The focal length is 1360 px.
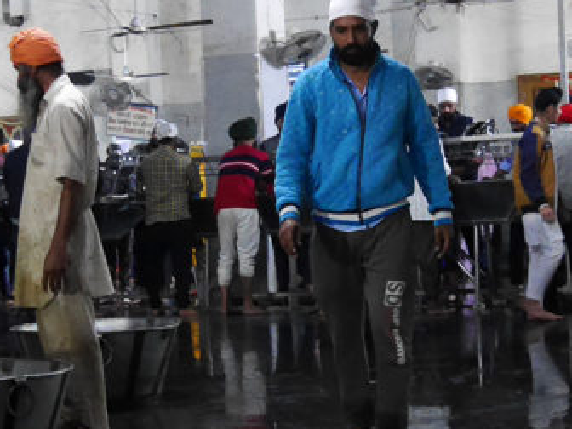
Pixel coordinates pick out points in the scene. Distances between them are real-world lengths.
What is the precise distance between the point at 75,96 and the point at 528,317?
20.3 feet

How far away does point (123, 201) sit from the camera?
13.3 metres

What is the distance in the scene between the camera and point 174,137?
1264 centimetres

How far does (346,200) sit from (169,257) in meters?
7.89

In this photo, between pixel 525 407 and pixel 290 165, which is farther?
pixel 525 407

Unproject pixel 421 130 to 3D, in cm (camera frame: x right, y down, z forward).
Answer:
(52, -32, 526)

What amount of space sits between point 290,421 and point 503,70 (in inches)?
694

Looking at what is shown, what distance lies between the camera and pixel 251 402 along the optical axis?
7.10 m

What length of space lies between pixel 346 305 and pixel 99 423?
55.0 inches

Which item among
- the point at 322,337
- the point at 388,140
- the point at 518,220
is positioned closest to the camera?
the point at 388,140

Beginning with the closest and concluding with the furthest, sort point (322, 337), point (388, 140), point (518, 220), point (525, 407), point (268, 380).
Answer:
point (388, 140) < point (525, 407) < point (268, 380) < point (322, 337) < point (518, 220)

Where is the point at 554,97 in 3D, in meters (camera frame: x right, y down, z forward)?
(2.11, -0.92, 10.79)

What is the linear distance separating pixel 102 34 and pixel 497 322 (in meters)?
16.5

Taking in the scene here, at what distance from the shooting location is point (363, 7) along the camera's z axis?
5.20 meters

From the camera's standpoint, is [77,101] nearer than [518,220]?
Yes

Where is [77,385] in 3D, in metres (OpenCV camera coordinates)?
(-0.90, 0.74, 5.87)

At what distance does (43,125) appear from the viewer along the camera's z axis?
5480mm

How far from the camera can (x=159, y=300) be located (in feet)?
42.3

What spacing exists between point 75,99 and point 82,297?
81cm

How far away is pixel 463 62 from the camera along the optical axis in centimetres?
2328

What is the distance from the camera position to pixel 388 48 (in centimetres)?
2416

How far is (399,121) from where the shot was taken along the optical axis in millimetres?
5200

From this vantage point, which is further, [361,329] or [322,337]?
[322,337]
